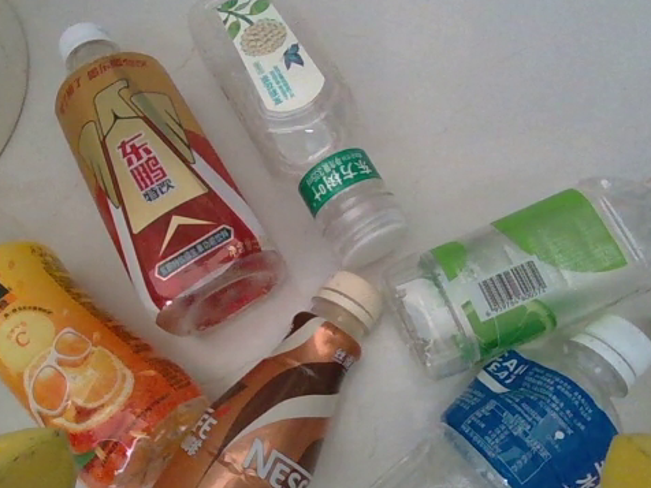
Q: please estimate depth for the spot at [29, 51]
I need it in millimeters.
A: The camera is 358 millimeters from the spot at [29, 51].
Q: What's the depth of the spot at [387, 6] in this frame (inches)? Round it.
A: It's 13 inches away.
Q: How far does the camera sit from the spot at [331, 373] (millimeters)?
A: About 242 millimeters from the camera.
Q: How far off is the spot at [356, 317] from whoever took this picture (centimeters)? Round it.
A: About 25 centimeters.
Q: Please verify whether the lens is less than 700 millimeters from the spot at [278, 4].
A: yes
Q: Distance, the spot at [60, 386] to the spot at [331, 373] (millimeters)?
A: 117 millimeters or so.
